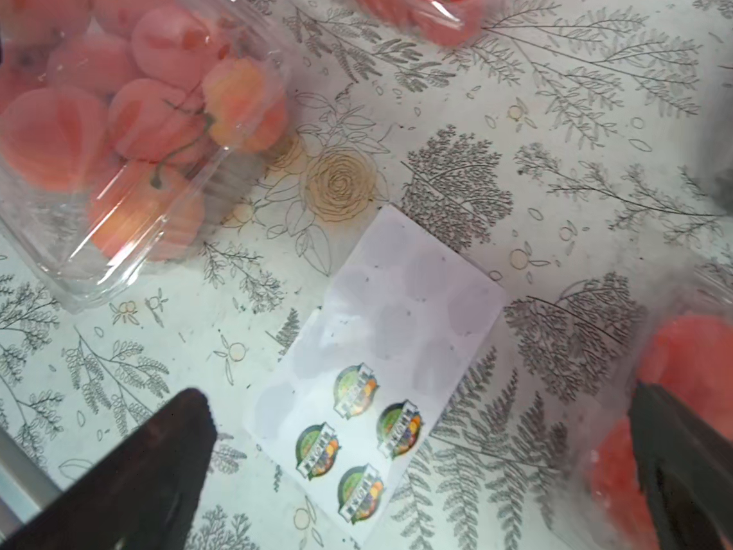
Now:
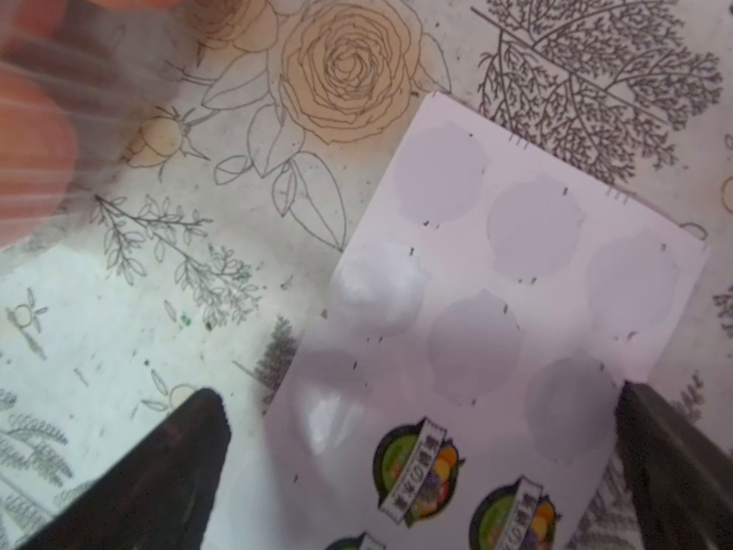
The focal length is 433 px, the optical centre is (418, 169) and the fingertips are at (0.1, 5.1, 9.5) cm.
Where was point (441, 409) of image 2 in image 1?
[372, 359]
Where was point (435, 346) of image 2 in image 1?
[372, 328]
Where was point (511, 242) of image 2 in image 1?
[415, 281]
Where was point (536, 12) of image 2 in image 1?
[430, 166]
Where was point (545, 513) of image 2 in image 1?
[416, 420]
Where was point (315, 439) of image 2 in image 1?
[306, 372]
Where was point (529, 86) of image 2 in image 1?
[425, 200]
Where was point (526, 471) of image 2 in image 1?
[409, 397]
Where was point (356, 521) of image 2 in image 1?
[321, 416]
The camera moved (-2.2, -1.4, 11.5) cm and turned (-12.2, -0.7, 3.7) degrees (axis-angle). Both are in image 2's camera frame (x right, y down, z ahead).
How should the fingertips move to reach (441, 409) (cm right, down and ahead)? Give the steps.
Same point in image 1: (372, 359)
Lens distortion: small
Without the rotation = (372, 359) rotated by (12.2, 0.7, -3.7) degrees = (389, 259)
Shift in y = 259 − 409 = -150 px
Pixels from centre = 259 − 169 = 90 px
Depth = (focal length × move down − pixels from centre × move ahead) ÷ shift = (433 × (-1.4) − 90 × 11.5) ÷ (-150) = (-606.2 − 1035) ÷ (-150) = -1641.2 ÷ (-150) = 10.9 cm
Right of the camera ≈ 0.6 cm
Down from the camera ≈ 5.6 cm
From the fingertips = (right, down, depth) − fingertips = (0.6, 5.6, 10.9) − (0.1, 5.1, 9.5) = (0.5, 0.5, 1.4) cm
If I closed now, would that point be between the fingertips? maybe
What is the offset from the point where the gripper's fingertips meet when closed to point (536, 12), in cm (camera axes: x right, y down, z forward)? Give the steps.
Same point in image 1: (430, 166)
Lens distortion: small
Without the rotation = (430, 166) rotated by (12.2, 0.7, -3.7) degrees = (432, 71)
Shift in x = 432 − 536 = -104 px
Pixels from centre = 432 − 418 = 14 px
Depth = (focal length × move right − pixels from centre × move ahead) ÷ shift = (433 × (-2.2) − 14 × 11.5) ÷ (-104) = (-952.6 − 161) ÷ (-104) = -1113.6 ÷ (-104) = 10.7 cm
Right of the camera ≈ 2.9 cm
Down from the camera ≈ -3.6 cm
From the fingertips = (right, down, depth) − fingertips = (2.9, -3.6, 10.7) − (0.1, 5.1, 9.5) = (2.8, -8.7, 1.2) cm
If I closed now, would that point be between the fingertips? no
